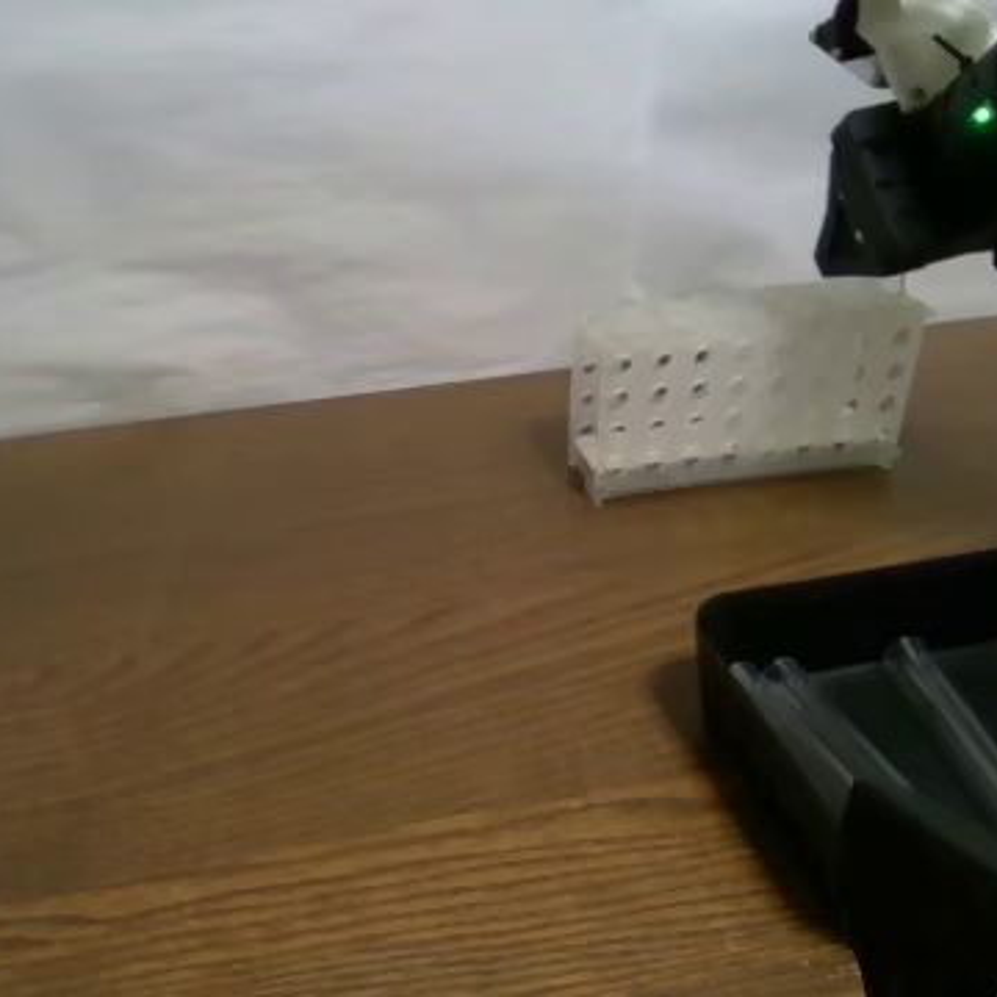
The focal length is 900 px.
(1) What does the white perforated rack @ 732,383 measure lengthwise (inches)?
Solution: 7.5 in.
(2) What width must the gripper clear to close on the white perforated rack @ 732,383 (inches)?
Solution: Just about 4.0 in.
